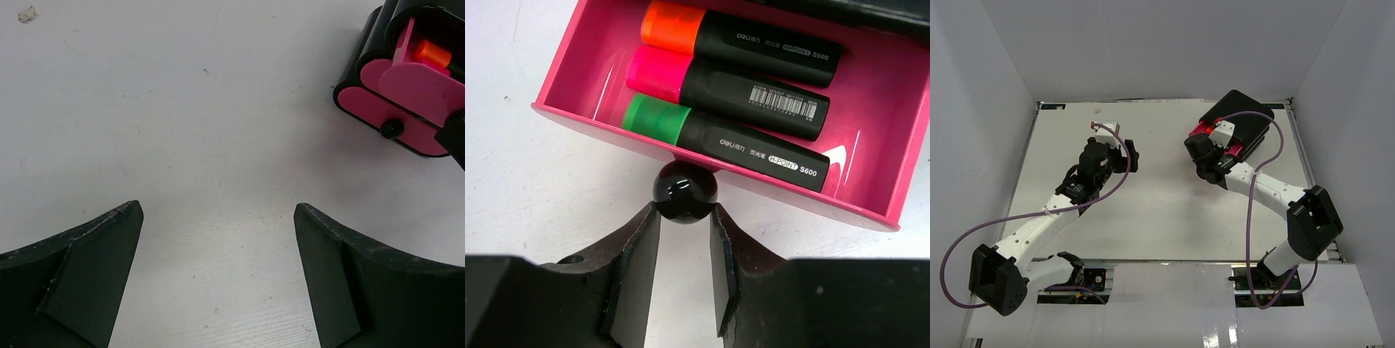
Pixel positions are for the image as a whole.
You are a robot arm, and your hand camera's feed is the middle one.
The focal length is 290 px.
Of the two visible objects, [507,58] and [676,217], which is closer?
[676,217]

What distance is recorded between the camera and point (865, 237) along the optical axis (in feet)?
0.850

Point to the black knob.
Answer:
[684,190]

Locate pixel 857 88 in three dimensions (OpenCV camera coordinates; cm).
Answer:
(8.1, -4.5, 14.2)

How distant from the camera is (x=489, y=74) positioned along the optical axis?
1.153ft

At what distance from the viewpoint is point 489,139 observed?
1.111 feet

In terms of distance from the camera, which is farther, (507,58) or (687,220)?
(507,58)

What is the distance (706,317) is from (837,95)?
22.7 cm

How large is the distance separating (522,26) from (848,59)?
38.7cm

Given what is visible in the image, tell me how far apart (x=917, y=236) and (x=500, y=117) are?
18.16 inches

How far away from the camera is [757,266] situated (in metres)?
0.070

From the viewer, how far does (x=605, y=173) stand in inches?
12.13

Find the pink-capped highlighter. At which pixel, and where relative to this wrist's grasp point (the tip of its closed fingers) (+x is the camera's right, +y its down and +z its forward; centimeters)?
[741,91], offset (2.7, -5.9, -1.2)

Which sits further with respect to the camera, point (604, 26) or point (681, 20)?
point (604, 26)

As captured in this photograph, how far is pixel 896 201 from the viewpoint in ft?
0.359

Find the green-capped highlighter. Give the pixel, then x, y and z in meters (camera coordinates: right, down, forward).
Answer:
(748, 149), at (0.023, -0.013, 0.127)

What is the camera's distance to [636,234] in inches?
3.84

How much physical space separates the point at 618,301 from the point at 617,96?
0.453ft

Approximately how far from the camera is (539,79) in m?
0.338

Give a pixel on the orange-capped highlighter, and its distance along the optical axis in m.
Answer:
[756,43], 0.138 m

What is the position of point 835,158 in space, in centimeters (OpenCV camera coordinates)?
(7.0, -1.0, 14.5)

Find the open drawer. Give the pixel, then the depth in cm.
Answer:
(572, 69), 15.3 cm
